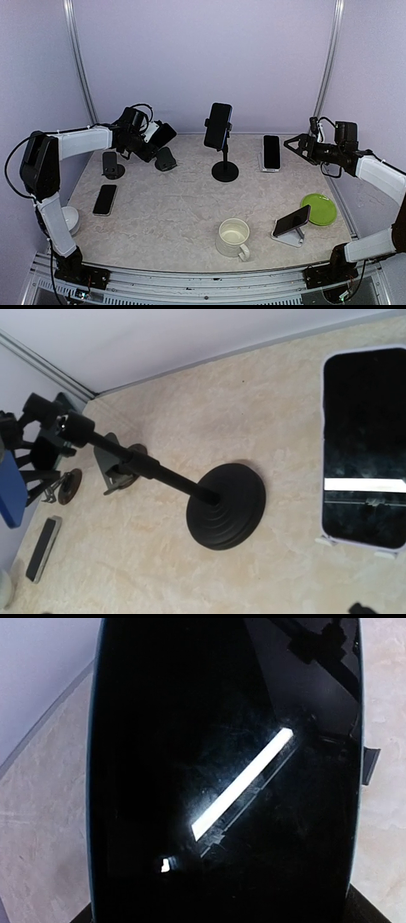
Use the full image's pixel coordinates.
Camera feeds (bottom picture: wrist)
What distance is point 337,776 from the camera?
0.235 ft

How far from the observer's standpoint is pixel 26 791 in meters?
0.331

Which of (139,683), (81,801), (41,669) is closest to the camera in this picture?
(139,683)

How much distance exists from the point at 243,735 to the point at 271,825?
0.074 feet

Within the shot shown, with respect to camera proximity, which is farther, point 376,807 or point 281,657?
point 376,807

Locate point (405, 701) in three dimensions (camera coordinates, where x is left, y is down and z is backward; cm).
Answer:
(-15.3, -5.0, -18.9)

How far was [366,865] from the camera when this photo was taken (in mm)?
184

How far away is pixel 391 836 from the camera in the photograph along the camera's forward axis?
180 millimetres

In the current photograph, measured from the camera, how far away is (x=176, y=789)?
69 mm

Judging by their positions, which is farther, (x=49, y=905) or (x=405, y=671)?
(x=49, y=905)

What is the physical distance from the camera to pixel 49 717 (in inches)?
14.35

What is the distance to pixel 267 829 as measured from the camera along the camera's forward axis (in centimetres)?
7.1

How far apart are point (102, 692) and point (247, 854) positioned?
52 mm

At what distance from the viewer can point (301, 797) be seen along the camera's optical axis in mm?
71

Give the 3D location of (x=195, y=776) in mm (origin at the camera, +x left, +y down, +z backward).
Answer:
(2, 1, -69)

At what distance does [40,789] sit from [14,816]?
65 millimetres

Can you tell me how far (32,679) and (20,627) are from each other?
0.249 ft
